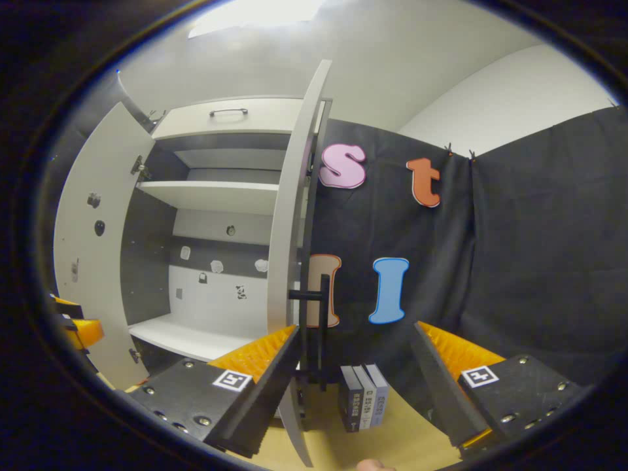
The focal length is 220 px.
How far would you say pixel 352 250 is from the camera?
2.388ft

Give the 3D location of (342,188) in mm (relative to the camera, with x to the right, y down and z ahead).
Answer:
(103, -204, 767)

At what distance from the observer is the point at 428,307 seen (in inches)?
26.85

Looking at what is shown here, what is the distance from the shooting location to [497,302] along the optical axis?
0.543 metres

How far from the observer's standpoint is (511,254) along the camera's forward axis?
0.530m

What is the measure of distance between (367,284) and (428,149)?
0.775 m

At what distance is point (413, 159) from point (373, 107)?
44.55 inches

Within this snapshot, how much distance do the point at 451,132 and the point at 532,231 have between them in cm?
96.6

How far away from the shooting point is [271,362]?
9.5cm

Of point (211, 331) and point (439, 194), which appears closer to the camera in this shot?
point (211, 331)

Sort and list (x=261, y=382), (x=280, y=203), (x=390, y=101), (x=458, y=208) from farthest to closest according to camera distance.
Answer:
(x=390, y=101), (x=458, y=208), (x=280, y=203), (x=261, y=382)

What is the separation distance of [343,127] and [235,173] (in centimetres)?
51.1

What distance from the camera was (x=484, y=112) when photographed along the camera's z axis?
712 millimetres

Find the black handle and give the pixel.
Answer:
(322, 314)

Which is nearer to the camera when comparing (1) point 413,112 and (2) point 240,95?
(2) point 240,95

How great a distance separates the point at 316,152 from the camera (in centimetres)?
41.9

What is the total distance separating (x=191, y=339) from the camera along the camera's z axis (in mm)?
492

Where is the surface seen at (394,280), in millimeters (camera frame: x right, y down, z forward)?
(290, 191, 708)
